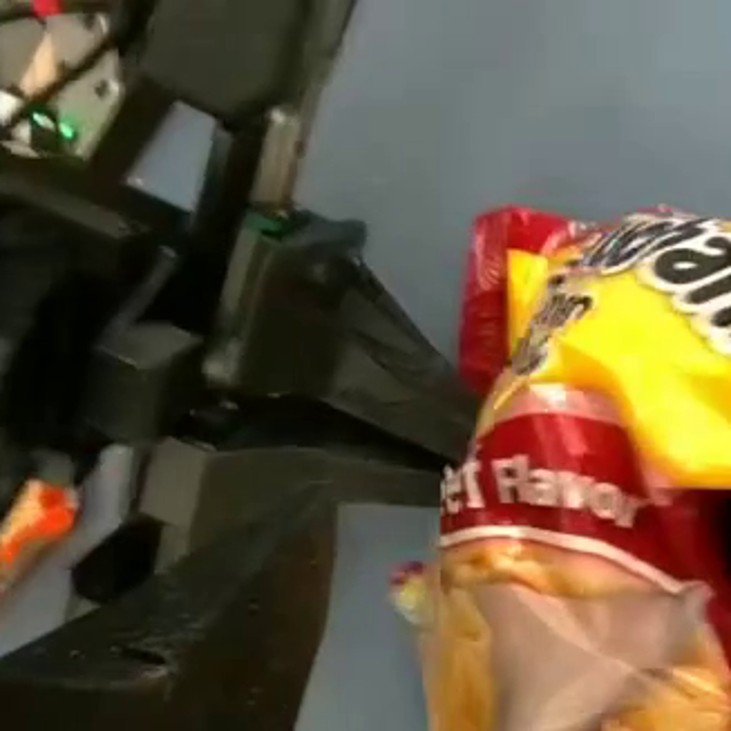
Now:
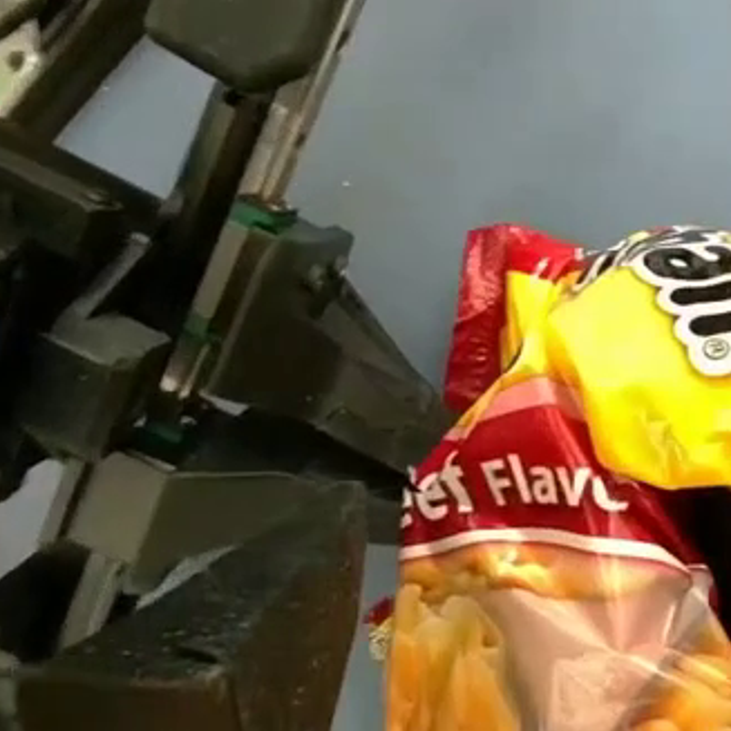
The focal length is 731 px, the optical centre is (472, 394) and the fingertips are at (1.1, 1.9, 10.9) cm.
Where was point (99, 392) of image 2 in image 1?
[140, 390]
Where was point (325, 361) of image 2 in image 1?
[333, 347]
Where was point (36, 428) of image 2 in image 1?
[98, 421]
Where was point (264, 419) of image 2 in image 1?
[292, 407]
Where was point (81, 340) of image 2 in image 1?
[123, 348]
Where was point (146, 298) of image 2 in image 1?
[180, 303]
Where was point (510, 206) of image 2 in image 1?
[522, 187]
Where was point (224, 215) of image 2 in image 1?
[238, 225]
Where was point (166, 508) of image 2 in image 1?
[209, 483]
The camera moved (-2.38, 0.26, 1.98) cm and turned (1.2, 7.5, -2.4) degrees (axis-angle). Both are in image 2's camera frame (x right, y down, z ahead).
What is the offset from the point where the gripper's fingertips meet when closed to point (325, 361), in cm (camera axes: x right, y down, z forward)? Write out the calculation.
Same point in image 1: (333, 347)
Lens distortion: small
Corrected for the turn = (333, 347) rotated by (-1.2, -7.5, 2.4) degrees = (233, 353)
Shift in x = 233 - 325 = -92 px
Pixels from centre = 233 - 472 = -239 px
Depth = (focal length * move right - pixels from centre * move ahead) / shift = (731 * (-2.38) - (-239) * 1.98) / (-92) = (-1739.78 - (-473.22)) / (-92) = -1266.56 / (-92) = 13.8 cm
Right of the camera = (x - centre x) * depth / focal length = (325 - 472) * 13.8 / 731 = -2.8 cm
Down from the camera = (y - centre y) * depth / focal length = (361 - 394) * 13.8 / 731 = -0.6 cm
Offset = (right, down, depth) - fingertips = (-2.8, -0.6, 13.8) - (1.1, 1.9, 10.9) = (-3.9, -2.5, 2.9) cm
Is that point where the fingertips would close? no
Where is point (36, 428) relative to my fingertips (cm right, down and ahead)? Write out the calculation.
Same point in image 1: (98, 421)
Lens distortion: small
Corrected for the turn = (98, 421) rotated by (-1.2, -7.5, 2.4) degrees = (-34, 420)
Shift in x = -34 - 36 = -70 px
Pixels from centre = -34 - 472 = -506 px
Depth = (focal length * move right - pixels from centre * move ahead) / shift = (731 * (-2.38) - (-506) * 1.98) / (-70) = (-1739.78 - (-1001.88)) / (-70) = -737.9 / (-70) = 10.5 cm
Right of the camera = (x - centre x) * depth / focal length = (36 - 472) * 10.5 / 731 = -6.3 cm
Down from the camera = (y - centre y) * depth / focal length = (428 - 394) * 10.5 / 731 = 0.5 cm
Offset = (right, down, depth) - fingertips = (-6.3, 0.5, 10.5) - (1.1, 1.9, 10.9) = (-7.4, -1.4, -0.4) cm
Is that point where the fingertips would close? no
